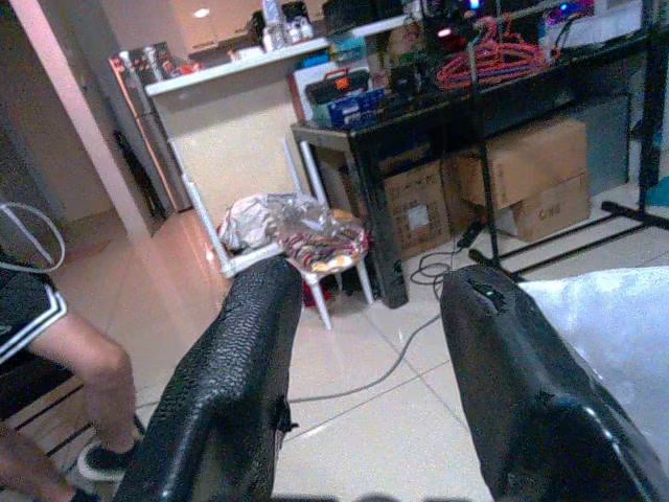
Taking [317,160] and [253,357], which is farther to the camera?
[317,160]

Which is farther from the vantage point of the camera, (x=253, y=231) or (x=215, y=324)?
(x=253, y=231)

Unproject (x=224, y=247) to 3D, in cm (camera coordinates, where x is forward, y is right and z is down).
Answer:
(176.7, -47.5, -1.3)

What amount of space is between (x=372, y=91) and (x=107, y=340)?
1268mm

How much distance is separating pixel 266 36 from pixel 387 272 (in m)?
1.138

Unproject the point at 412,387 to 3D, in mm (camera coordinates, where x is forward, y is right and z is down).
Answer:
(1239, 211, 396)

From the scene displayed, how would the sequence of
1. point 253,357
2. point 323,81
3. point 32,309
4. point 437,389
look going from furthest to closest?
1. point 323,81
2. point 437,389
3. point 32,309
4. point 253,357

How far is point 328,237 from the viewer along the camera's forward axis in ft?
4.750

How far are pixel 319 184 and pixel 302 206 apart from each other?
0.586 ft

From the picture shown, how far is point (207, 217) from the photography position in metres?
1.636

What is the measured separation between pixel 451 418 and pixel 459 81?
105.0 centimetres

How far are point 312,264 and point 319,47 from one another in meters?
0.886

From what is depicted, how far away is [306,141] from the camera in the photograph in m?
1.743

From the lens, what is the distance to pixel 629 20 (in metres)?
1.520

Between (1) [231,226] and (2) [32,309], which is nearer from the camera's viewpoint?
(2) [32,309]

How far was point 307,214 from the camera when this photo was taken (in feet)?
4.808

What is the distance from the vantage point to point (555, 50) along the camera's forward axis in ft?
5.321

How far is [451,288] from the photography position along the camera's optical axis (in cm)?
9.6

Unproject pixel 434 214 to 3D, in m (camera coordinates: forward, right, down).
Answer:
(1.852, 0.410, -0.154)

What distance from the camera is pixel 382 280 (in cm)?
156.3

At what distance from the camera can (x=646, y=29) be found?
156.1 centimetres

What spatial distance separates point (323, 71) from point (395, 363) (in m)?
1.178

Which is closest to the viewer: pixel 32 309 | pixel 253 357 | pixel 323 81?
pixel 253 357
